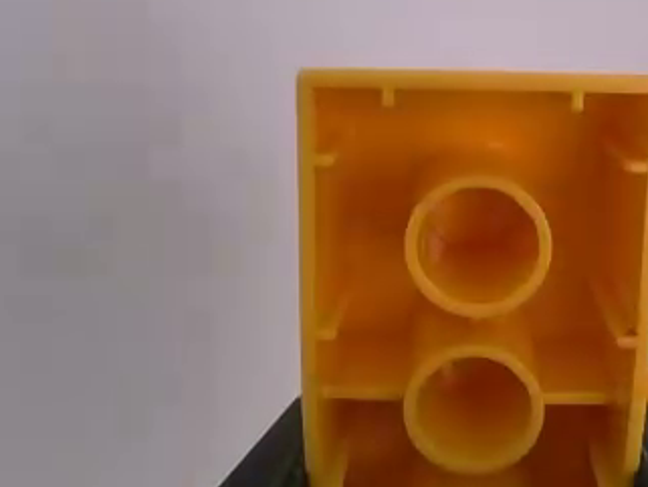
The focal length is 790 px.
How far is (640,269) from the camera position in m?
0.074

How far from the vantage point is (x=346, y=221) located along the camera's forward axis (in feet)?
0.285

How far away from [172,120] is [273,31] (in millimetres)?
42

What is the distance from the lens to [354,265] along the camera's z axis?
0.088m

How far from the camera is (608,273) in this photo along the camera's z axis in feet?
0.264

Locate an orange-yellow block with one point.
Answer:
(475, 360)

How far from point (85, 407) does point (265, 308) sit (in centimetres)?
5.9

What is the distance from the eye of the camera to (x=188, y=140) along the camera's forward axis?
252 millimetres

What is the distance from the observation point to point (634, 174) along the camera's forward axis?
0.240 ft

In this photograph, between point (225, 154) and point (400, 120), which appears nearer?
point (400, 120)

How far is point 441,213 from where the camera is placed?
0.084 m

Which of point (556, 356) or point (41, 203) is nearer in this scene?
point (556, 356)

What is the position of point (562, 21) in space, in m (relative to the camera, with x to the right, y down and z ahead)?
(0.082, -0.077, 0.258)

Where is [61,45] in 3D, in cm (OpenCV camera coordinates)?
(-7.8, -6.0, 24.8)

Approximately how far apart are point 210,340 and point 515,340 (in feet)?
0.604

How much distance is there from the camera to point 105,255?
0.252 m

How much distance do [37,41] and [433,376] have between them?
8.00 inches
